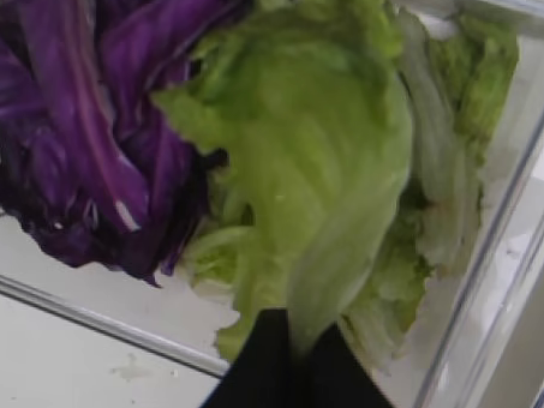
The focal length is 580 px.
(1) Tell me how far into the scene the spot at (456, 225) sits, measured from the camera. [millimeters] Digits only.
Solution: 162
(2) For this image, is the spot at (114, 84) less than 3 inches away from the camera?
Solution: no
